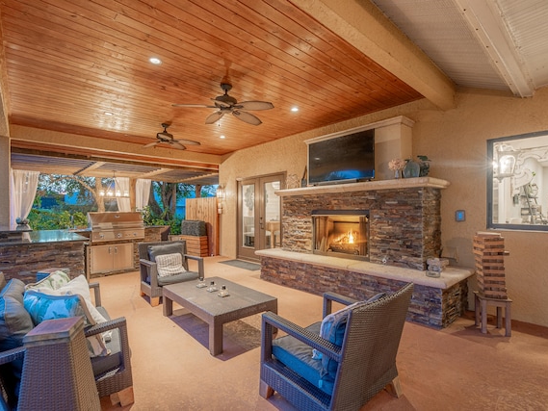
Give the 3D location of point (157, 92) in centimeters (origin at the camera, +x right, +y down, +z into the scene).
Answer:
(-158, -153, 389)

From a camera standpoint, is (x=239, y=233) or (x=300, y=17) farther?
(x=239, y=233)

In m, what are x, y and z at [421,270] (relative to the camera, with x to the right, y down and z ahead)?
(1.91, 0.85, 3.71)

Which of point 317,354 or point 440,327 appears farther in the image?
point 440,327

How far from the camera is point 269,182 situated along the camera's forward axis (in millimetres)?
6793

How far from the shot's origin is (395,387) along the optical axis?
212cm

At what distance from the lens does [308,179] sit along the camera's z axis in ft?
17.5

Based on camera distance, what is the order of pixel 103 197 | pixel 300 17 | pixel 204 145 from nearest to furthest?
pixel 300 17 → pixel 204 145 → pixel 103 197

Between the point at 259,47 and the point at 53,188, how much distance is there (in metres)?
11.9

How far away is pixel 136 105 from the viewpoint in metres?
4.31

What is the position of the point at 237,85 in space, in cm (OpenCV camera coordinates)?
(-47, -155, 370)

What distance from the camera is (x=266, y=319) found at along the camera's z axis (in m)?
2.05

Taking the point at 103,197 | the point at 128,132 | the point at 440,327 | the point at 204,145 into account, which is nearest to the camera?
the point at 440,327

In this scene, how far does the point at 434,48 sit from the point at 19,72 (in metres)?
4.53

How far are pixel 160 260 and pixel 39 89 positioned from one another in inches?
108

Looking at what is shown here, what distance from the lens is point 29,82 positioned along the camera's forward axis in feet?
11.5

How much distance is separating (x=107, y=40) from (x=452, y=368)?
14.2 ft

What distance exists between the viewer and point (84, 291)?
93.8 inches

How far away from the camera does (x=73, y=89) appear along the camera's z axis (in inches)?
147

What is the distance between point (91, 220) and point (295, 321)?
4998mm

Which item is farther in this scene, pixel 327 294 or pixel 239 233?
pixel 239 233

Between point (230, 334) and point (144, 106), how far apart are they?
3486 mm

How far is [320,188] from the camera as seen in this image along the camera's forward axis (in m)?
4.82
